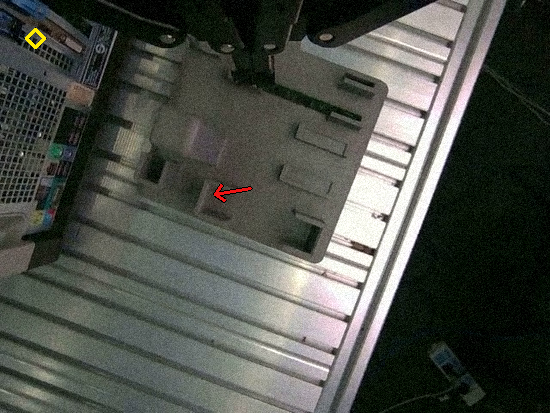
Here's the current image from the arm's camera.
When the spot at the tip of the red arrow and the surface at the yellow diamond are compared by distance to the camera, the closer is the surface at the yellow diamond.
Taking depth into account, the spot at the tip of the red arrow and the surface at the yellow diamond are twenty centimetres apart.
